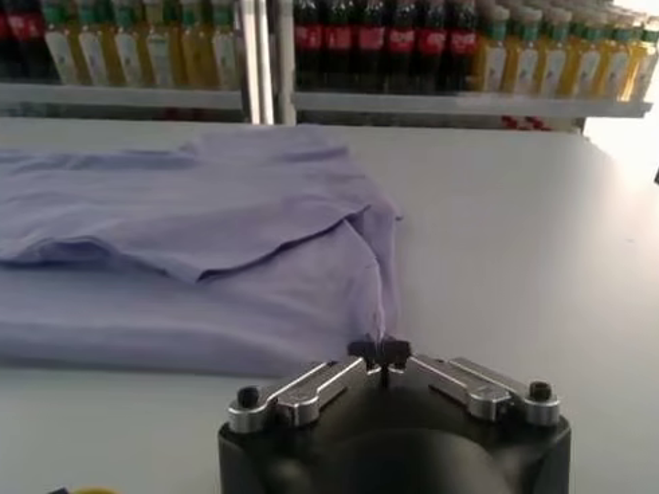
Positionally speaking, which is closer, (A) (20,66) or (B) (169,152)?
(B) (169,152)

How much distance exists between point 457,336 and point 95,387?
192 mm

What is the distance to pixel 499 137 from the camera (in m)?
0.56

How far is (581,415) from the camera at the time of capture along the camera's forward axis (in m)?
0.21

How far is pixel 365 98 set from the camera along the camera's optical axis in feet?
3.42

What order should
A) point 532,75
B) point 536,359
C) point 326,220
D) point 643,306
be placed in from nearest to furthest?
1. point 536,359
2. point 643,306
3. point 326,220
4. point 532,75

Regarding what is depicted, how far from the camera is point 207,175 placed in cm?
44.9

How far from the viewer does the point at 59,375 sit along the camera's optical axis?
235mm

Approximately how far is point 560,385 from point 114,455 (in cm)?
21.4

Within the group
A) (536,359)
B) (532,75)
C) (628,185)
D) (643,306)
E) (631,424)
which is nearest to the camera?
(631,424)

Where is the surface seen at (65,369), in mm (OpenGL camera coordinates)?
(-135, -63, -239)

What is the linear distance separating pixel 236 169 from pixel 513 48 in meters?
0.82

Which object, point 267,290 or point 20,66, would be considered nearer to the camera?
point 267,290

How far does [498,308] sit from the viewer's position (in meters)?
0.28

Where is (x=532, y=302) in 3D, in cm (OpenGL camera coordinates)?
(13.3, -3.6, -28.0)

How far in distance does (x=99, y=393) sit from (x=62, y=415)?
1.7 centimetres

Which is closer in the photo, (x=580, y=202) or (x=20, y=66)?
(x=580, y=202)

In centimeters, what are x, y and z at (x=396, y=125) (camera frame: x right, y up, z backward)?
(19.6, 35.1, -127.8)

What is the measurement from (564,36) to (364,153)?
0.77 meters

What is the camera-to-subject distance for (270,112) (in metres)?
0.98

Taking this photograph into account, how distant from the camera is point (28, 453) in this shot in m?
0.20

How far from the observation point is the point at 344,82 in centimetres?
105.6

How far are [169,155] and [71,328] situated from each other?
0.862 ft
